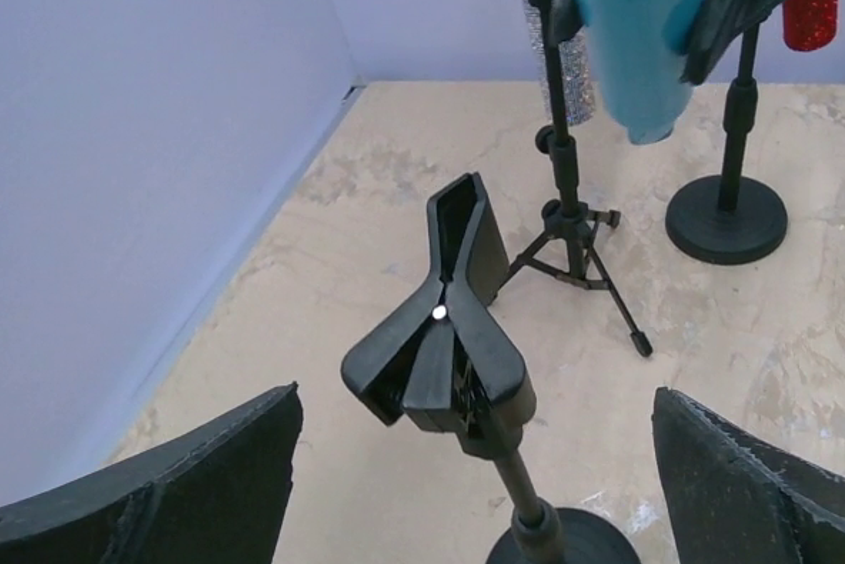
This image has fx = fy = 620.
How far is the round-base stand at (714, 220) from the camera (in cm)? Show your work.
Actual size ≈ 10.8 cm
Edge pixels: (665, 220), (787, 220)
Apparent size = 787 - 665 = 122 px
Depth = focal length * actual size / apparent size = 620 * 10.8 / 122 = 54.9 cm
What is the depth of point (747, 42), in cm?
44.6
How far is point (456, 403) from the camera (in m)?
0.165
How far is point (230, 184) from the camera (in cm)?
68.4
